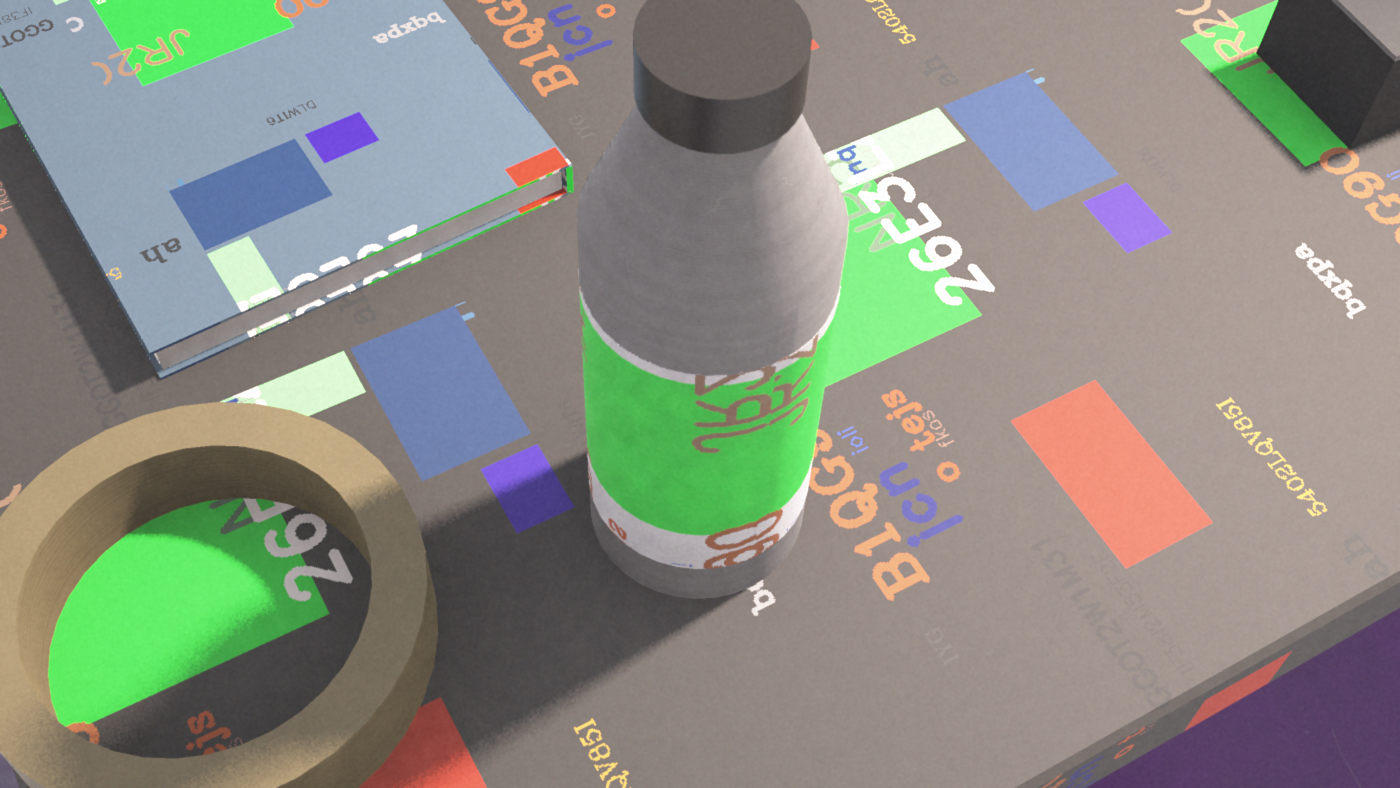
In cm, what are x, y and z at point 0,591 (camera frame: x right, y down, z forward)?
(-15.2, 4.3, 36.1)

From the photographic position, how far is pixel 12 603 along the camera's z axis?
1.179 feet

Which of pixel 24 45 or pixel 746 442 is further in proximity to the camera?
pixel 24 45

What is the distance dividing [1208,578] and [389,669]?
0.194m

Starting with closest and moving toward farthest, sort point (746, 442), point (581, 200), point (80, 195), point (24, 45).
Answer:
1. point (581, 200)
2. point (746, 442)
3. point (80, 195)
4. point (24, 45)

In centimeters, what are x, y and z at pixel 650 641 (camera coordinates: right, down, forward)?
(-1.1, 5.7, 38.5)

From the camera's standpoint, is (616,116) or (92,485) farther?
(616,116)

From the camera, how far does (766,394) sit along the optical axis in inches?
12.79

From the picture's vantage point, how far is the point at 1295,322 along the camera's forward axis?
0.443 meters

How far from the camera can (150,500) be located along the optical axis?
0.393 m

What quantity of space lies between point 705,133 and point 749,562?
0.442 ft

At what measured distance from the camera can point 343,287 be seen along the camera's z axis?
438 millimetres

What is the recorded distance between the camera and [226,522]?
0.399 m

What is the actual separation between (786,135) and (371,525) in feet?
0.469

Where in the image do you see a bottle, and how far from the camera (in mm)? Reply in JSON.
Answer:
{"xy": [708, 298], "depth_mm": 299}

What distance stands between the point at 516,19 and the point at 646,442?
20.4 cm

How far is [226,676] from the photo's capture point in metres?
0.377

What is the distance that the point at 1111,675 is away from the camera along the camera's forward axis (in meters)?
0.384
